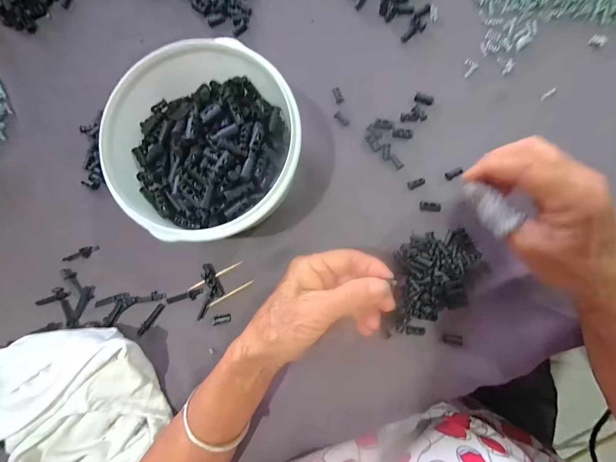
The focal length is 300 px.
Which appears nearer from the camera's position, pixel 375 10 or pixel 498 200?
pixel 498 200

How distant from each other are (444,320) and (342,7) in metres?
0.334

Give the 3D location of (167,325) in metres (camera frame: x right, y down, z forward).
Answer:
(-0.143, 0.097, 0.307)

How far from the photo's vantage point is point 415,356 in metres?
0.283

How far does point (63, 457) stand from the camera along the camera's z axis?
0.266 meters

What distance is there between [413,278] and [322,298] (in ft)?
0.354

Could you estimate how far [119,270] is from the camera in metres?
0.352

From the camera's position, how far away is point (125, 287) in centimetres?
35.9

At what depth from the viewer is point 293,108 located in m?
0.240

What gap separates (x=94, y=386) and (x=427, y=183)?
13.99 inches

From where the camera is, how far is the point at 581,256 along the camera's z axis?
195 millimetres

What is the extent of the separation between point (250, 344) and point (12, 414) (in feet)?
0.740

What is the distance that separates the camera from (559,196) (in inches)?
7.52

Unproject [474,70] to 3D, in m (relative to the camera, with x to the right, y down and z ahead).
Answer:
(0.166, -0.160, 0.301)

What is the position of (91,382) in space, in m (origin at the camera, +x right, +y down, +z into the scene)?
(-0.187, 0.132, 0.261)

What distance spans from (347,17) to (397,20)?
2.03 inches

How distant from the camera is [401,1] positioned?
310 mm

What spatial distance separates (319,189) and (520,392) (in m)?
0.364

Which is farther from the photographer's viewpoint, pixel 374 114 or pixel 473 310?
pixel 374 114

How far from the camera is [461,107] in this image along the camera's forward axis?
0.983ft

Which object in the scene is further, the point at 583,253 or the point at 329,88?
the point at 329,88

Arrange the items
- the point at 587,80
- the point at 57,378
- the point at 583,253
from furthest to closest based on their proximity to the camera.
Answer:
the point at 587,80 → the point at 57,378 → the point at 583,253

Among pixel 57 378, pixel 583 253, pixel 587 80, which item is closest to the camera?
pixel 583 253
